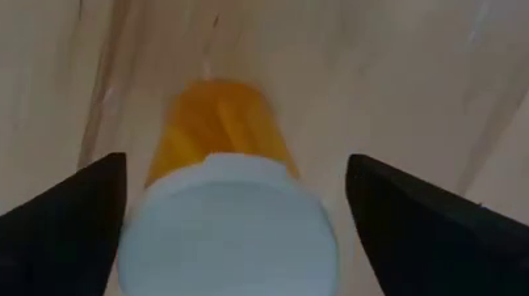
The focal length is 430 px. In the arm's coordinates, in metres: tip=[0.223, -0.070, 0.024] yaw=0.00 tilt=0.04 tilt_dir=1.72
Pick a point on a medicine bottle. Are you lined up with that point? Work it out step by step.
Medicine bottle: pixel (226, 231)
Spot straight below the gripper: (244, 177)
Offset right in the image: about -0.006 m
Offset up in the image: about 0.004 m
Image right, in the arm's axes = (cos(yaw), sin(yaw)) = (cos(0.00), sin(0.00)) = (1.000, 0.000)
Image up, in the arm's axes = (-sin(yaw), cos(yaw)) = (0.000, 1.000)
Move = offset right * image right + offset up * image up = -0.006 * (1.000, 0.000) + 0.004 * (0.000, 1.000) = (-0.006, 0.004) m
Goal = tip + move = (0.223, -0.070) + (-0.006, 0.004) = (0.217, -0.066) m
Distance to move = sqrt((-0.006)^2 + 0.004^2) = 0.007 m
Lined up (within 0.02 m)? 0.007 < 0.02, so yes
